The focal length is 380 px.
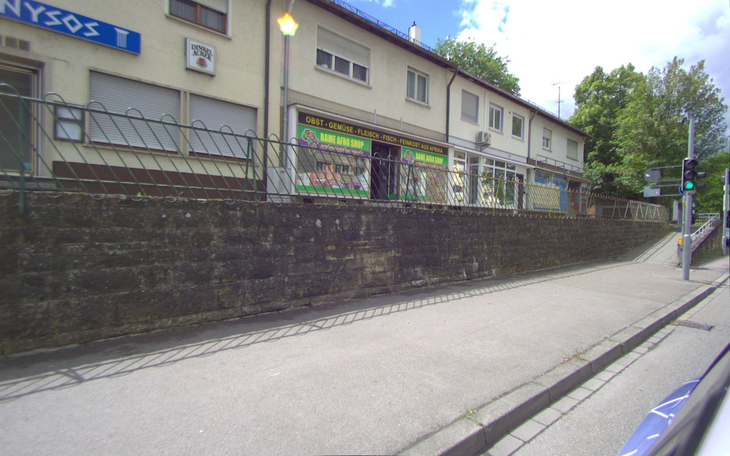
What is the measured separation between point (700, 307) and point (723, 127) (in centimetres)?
2315

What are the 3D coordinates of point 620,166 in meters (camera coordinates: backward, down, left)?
(-30.47, -4.44, -21.05)

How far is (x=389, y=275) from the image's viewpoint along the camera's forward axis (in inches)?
260

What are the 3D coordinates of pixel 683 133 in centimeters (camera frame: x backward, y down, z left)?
(-2290, -528, -1962)

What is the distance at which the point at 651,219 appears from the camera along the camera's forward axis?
2001cm

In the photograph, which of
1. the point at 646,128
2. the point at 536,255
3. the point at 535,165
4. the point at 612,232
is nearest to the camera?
the point at 536,255

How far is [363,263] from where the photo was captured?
6.24 meters

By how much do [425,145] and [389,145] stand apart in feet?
5.22

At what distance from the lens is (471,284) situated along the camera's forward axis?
25.3ft

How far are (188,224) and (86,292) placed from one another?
46.9 inches

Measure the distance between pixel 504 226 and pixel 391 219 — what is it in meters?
4.17

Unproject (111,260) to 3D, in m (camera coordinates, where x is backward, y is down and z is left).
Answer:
(-3.91, 0.36, 2.57)

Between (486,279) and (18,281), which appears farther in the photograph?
(486,279)

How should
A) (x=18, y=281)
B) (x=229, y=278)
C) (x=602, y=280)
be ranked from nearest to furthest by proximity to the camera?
(x=18, y=281)
(x=229, y=278)
(x=602, y=280)

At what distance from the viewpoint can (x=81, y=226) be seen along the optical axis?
3.77m

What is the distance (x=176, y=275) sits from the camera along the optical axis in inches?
170

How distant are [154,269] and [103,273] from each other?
462 millimetres

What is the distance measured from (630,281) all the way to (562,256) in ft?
8.97

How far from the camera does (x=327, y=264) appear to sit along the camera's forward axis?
18.8ft

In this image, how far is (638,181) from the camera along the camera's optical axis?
2456 cm

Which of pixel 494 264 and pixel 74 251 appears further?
pixel 494 264

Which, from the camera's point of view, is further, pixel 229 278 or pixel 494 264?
pixel 494 264

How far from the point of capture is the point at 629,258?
48.9 ft
